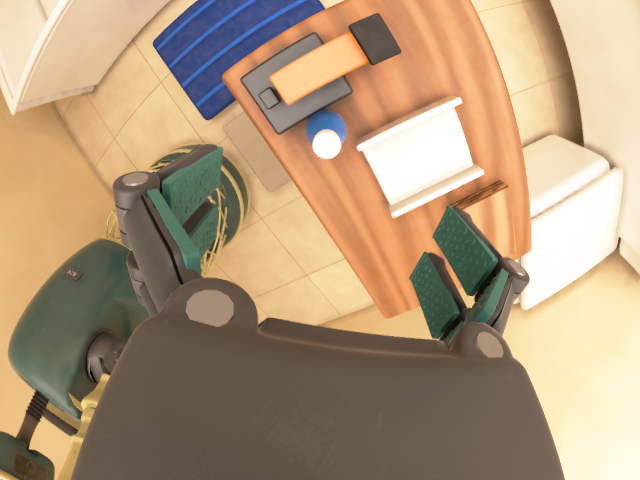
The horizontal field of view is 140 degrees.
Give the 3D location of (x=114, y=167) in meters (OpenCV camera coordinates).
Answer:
(-1.214, -0.428, 1.168)

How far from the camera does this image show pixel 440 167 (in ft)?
1.218

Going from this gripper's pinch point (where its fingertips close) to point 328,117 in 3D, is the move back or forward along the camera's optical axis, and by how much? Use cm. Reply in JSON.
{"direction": "forward", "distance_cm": 15.9}

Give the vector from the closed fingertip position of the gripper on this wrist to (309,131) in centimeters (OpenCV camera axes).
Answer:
(-1.7, -12.1, 16.8)

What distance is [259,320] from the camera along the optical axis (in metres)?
1.826

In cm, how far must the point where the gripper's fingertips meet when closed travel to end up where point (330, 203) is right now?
29.9

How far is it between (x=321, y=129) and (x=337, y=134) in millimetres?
23

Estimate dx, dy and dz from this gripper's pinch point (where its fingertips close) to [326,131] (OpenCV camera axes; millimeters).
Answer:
(2, -96, 112)

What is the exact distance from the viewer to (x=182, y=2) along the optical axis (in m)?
0.719

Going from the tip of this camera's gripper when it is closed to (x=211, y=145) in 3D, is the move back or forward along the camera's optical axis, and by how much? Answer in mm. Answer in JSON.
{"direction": "back", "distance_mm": 26}

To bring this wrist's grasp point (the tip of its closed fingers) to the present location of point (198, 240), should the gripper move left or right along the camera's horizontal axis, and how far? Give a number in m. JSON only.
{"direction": "left", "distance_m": 0.059}

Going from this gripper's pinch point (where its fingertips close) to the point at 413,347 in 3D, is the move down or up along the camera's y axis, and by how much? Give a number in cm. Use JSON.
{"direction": "down", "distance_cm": 3.1}

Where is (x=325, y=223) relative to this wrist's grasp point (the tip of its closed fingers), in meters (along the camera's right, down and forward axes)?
(0.005, -0.018, 0.316)

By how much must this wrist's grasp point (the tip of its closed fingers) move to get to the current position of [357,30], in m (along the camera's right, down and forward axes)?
(0.036, -0.219, 0.091)

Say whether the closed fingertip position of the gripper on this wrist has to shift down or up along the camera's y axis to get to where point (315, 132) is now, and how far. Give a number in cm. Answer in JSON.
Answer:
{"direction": "up", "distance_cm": 11.0}

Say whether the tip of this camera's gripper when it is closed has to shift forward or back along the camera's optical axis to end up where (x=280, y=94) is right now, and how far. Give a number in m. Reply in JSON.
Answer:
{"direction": "forward", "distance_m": 0.144}

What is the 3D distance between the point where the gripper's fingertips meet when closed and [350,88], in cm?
25.4

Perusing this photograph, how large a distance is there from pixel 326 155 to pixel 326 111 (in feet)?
0.320

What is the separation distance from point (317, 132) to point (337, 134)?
0.021 meters

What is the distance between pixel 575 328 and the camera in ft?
2.535
